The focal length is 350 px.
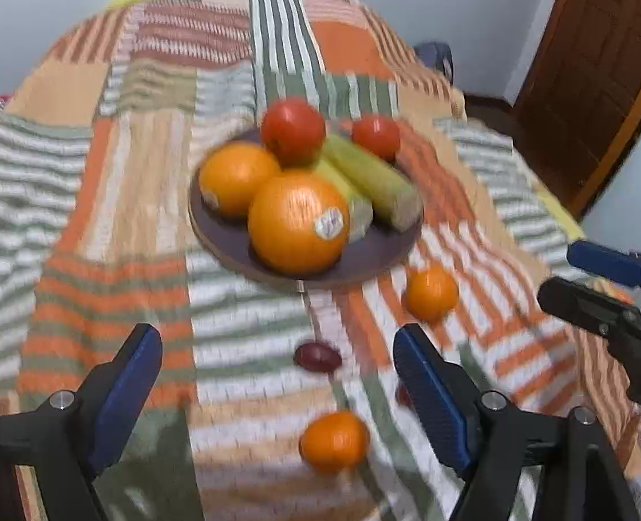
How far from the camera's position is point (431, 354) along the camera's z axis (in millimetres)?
97

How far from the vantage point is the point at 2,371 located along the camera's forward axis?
0.144m

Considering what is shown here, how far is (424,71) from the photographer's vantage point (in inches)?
21.46

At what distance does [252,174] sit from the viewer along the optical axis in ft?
0.781

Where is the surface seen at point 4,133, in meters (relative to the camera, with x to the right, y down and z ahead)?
(-0.314, -0.123, 0.228)

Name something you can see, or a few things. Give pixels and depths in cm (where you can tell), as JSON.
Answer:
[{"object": "dark round plate", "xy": [369, 255], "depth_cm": 25.8}, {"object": "wooden door", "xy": [605, 36]}, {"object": "blanket", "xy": [60, 232], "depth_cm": 23.1}]

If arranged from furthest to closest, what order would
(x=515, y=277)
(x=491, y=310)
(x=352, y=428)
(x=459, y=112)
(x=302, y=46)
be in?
(x=459, y=112) > (x=302, y=46) > (x=515, y=277) > (x=491, y=310) > (x=352, y=428)

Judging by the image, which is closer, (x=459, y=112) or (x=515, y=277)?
(x=515, y=277)

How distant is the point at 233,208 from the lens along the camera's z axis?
0.797 ft

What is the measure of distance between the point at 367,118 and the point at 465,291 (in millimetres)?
170

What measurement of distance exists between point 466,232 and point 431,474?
21.6 cm

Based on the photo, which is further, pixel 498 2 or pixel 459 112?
pixel 498 2

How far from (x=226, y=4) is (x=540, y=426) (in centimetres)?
65.2

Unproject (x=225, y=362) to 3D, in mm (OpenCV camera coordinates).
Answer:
(-54, 60, 195)

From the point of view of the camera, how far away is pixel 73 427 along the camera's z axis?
5.7cm

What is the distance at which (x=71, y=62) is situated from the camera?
31.4 centimetres

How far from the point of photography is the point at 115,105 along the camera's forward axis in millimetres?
318

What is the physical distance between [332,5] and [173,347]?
2.197ft
